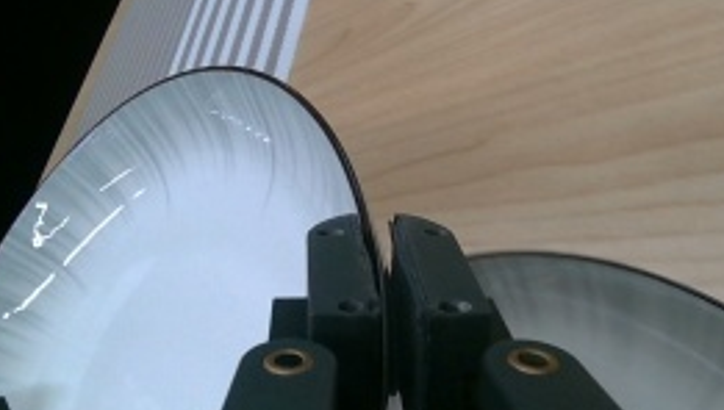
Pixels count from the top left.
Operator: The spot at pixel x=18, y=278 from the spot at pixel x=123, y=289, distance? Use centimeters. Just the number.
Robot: 4.4
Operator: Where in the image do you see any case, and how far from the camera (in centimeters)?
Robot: no case in this image
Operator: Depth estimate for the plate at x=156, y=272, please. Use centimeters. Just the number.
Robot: 17.1
